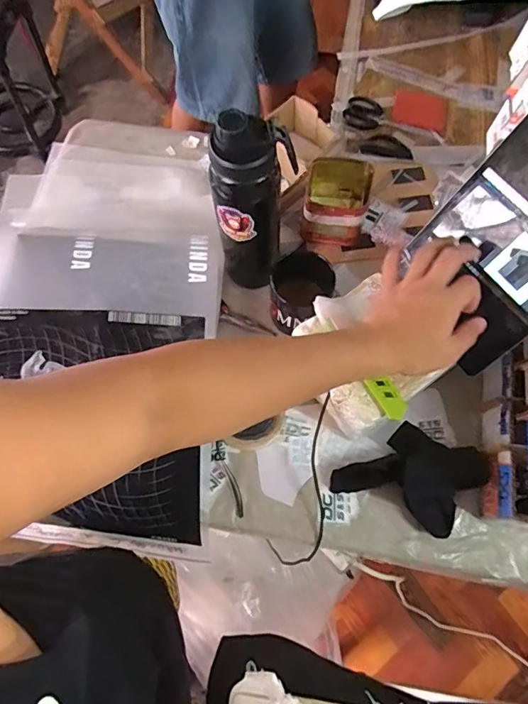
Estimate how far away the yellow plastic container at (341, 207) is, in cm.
68.8
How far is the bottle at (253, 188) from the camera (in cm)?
53.5
